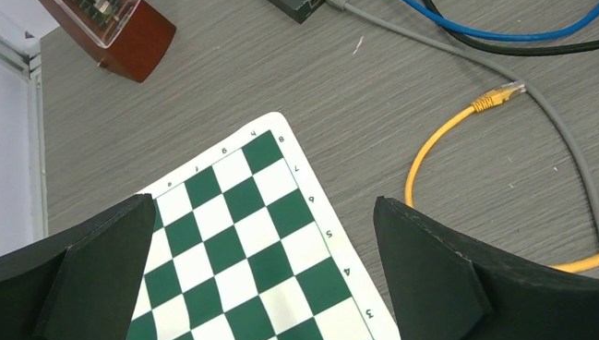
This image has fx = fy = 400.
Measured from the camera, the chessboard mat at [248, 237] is 15.1 in away.
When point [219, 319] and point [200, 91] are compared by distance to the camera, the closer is point [219, 319].
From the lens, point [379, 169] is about 14.6 in away.
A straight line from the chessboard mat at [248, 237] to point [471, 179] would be 8.1 in long.
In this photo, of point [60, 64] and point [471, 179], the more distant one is point [60, 64].
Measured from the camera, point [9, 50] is 24.4 in away.
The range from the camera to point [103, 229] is 4.0 in.
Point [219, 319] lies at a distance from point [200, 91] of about 10.1 in.
